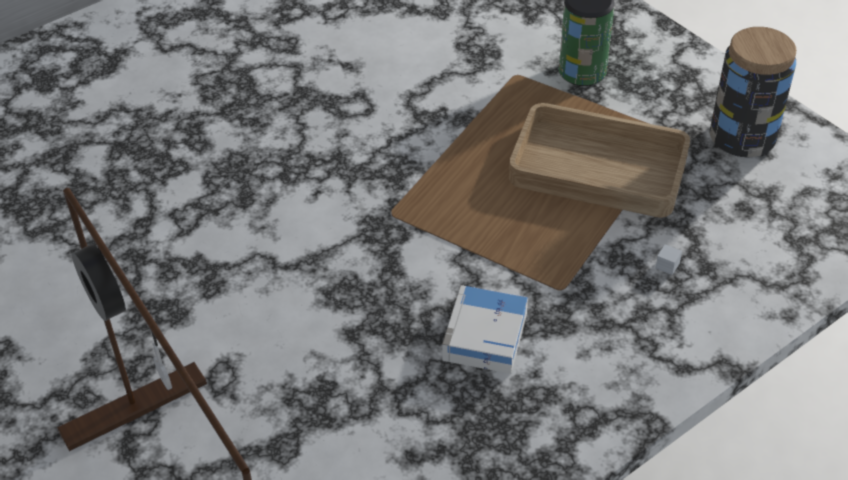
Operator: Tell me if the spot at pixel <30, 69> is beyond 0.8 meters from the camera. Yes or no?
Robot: yes
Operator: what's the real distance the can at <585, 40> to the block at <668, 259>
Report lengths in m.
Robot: 0.35 meters
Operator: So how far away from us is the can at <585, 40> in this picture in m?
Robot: 1.65 meters
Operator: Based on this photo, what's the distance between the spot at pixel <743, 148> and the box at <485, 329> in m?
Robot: 0.45 meters
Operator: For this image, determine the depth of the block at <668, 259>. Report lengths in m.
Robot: 1.46 meters
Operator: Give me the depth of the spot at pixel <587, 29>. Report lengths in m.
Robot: 1.63 meters
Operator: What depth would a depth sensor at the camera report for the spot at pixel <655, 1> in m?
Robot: 3.07 meters
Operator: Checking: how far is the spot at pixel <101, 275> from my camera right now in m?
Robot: 1.07 meters
